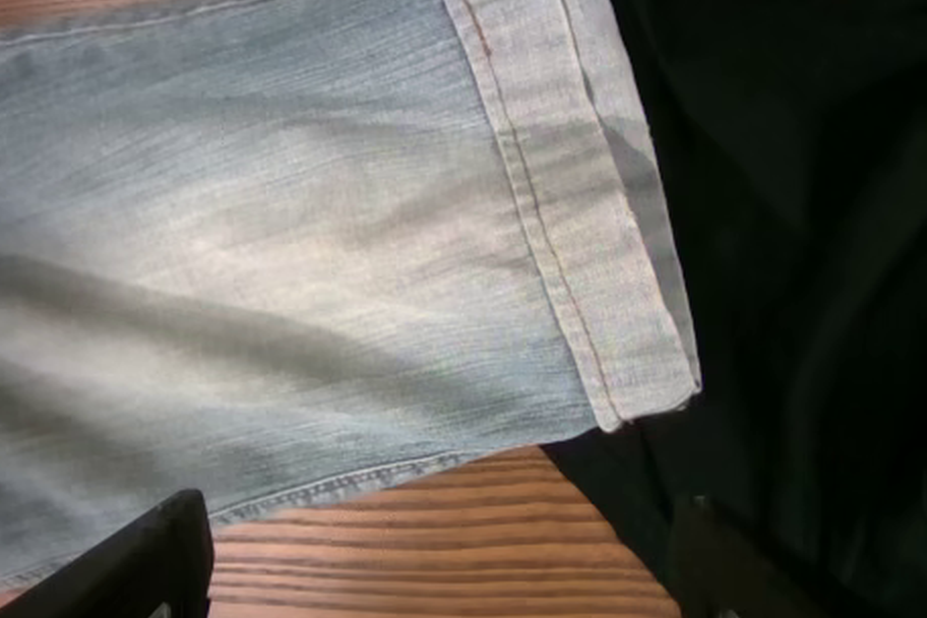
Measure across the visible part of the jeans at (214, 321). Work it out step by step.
Physical size ≈ 20.2 cm
Edge pixels: (133, 10), (265, 513)
Apparent size = √((265 − 133)² + (513 − 10)²) = 520 px
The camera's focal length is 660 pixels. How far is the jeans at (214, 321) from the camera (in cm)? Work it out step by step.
Depth = focal length × physical size / apparent size = 660 × 20.2 / 520 = 25.6 cm
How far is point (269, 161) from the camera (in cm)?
24.4
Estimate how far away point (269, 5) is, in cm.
23.4
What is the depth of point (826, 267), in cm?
20.4
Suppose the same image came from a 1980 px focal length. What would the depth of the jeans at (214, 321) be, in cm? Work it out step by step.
Depth = focal length × physical size / apparent size = 1980 × 20.2 / 520 = 76.9 cm
